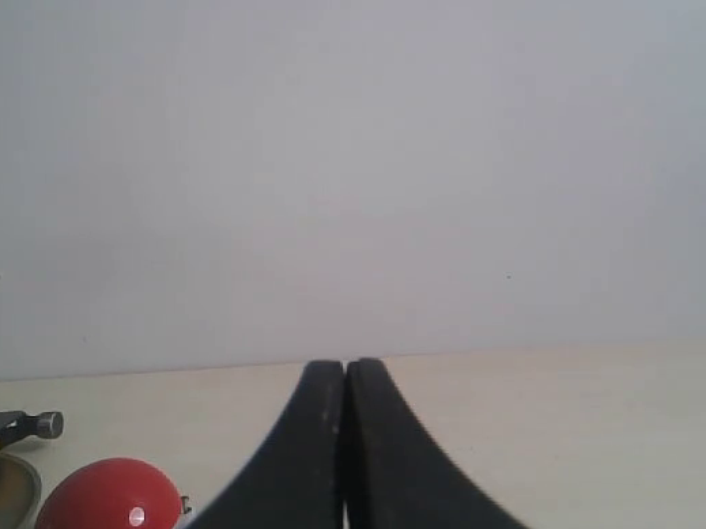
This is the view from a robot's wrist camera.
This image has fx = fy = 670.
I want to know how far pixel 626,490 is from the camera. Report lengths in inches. 19.5 in
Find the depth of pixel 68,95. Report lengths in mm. 644 mm
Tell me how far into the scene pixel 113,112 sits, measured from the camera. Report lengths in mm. 649 mm
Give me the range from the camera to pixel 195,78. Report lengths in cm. 63.2 cm
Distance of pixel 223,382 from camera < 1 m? Yes
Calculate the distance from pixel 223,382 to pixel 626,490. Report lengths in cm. 39.8 cm
